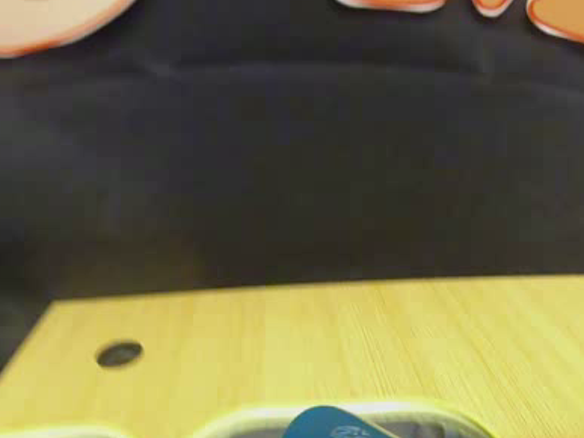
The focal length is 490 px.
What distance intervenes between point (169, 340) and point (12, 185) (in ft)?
1.007

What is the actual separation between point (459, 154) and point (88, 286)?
0.523 meters

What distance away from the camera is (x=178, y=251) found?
2.016 ft

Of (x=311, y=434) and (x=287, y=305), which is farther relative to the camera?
(x=287, y=305)

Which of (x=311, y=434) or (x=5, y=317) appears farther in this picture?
(x=5, y=317)

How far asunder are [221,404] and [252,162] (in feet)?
0.989

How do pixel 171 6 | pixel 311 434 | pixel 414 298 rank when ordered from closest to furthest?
pixel 311 434, pixel 171 6, pixel 414 298

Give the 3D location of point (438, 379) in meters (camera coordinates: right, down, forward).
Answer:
(0.147, 0.181, 0.443)

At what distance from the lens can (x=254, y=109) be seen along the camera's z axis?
52.2cm

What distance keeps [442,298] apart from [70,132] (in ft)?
1.738

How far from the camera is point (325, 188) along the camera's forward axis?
1.889 ft

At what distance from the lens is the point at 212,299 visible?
666 millimetres

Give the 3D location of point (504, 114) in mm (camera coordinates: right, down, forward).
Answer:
(245, -156, 533)

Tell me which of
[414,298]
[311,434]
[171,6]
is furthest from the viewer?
[414,298]

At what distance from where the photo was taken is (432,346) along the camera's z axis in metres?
0.504

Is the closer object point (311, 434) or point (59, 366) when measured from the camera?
point (311, 434)

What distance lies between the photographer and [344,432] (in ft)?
0.353

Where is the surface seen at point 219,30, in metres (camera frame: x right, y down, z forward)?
(-0.080, -0.229, 0.474)

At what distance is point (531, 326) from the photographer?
526 millimetres

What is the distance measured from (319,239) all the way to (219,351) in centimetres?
20.0

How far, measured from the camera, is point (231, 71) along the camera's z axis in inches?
19.65

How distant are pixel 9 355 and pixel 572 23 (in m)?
0.948

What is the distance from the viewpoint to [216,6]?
1.510 ft
